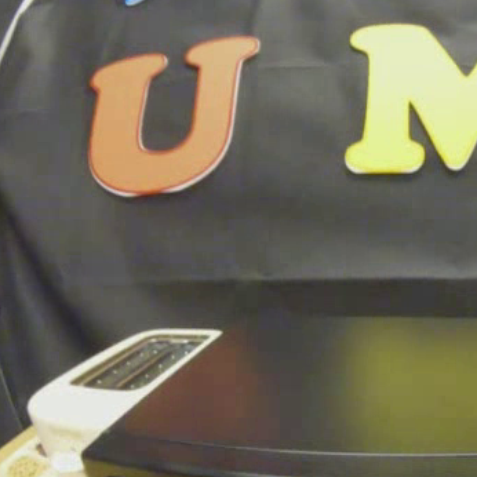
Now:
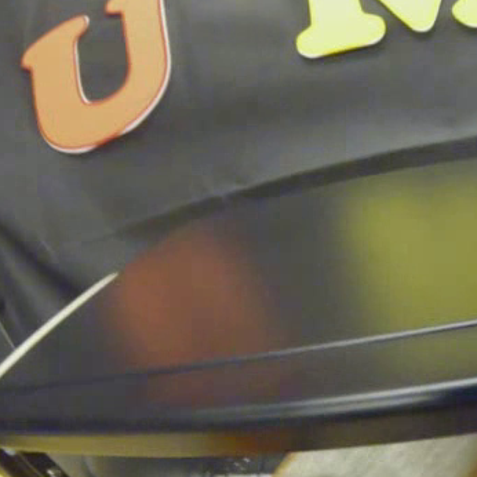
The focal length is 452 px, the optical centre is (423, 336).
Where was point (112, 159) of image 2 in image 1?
[150, 211]
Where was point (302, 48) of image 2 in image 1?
[349, 161]
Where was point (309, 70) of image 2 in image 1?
[349, 183]
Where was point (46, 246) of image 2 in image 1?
[61, 272]
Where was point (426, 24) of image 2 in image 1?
[459, 162]
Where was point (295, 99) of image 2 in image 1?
[331, 207]
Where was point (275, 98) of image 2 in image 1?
[313, 201]
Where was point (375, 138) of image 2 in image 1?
[390, 260]
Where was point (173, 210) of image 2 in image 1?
[193, 278]
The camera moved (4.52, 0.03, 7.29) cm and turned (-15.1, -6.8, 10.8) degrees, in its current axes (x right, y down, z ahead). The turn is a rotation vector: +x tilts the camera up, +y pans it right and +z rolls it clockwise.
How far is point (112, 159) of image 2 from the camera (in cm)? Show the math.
In image 1: (150, 211)
Lens distortion: too large to triangulate
Depth ≈ 47.0 cm
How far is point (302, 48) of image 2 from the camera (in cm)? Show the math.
In image 1: (349, 161)
Lens distortion: too large to triangulate
Depth ≈ 42.9 cm
